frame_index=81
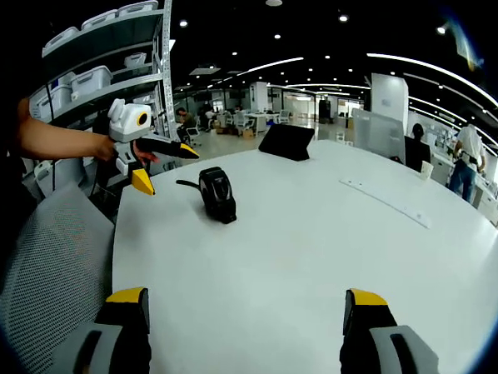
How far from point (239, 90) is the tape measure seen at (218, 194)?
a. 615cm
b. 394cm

a

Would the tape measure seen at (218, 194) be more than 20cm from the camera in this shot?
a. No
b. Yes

b

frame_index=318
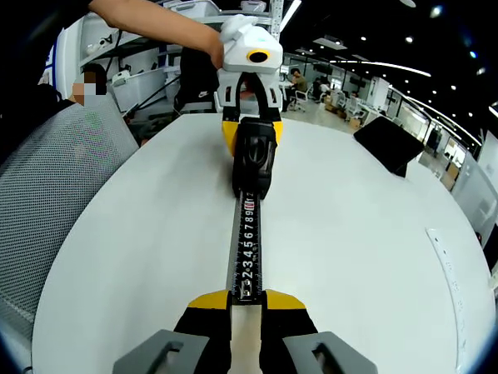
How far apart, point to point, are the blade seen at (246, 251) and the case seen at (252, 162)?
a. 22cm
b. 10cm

b

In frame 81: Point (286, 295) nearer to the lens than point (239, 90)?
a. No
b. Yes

b

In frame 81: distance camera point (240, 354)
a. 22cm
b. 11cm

b

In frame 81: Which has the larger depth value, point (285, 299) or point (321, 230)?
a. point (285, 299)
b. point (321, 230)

b

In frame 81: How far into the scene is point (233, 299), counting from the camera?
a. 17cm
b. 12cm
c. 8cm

a

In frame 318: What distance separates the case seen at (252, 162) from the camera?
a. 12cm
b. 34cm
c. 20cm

c

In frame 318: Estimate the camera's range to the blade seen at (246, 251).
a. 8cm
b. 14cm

b

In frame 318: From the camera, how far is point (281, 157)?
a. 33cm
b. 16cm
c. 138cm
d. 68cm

a

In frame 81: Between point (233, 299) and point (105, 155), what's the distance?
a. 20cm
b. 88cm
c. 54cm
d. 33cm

d

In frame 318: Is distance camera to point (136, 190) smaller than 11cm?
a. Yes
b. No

b

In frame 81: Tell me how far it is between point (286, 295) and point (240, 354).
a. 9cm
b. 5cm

a

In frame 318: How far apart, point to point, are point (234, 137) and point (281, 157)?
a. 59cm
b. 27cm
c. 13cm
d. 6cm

c

